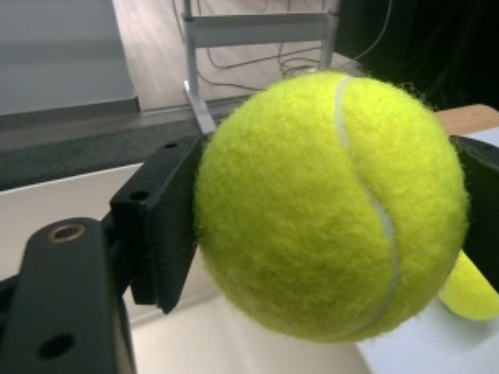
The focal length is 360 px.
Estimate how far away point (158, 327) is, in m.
0.298
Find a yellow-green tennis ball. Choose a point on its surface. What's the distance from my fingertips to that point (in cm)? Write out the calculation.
Where the fingertips would meet: at (316, 175), depth ≈ 10.8 cm
Yellow-green tennis ball: at (331, 193), depth ≈ 7.4 cm
Forward = object depth - fingertip depth = 7.4 - 10.8 = -3.4 cm
Right of the fingertips ≈ 0.2 cm
Down from the fingertips ≈ 0.5 cm
Straight-line distance = √(forward² + right² + down²) = √((-3.4)² + 0.2² + 0.5²) = 3.4 cm
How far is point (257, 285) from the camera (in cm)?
8.2
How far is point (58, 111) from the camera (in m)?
1.587
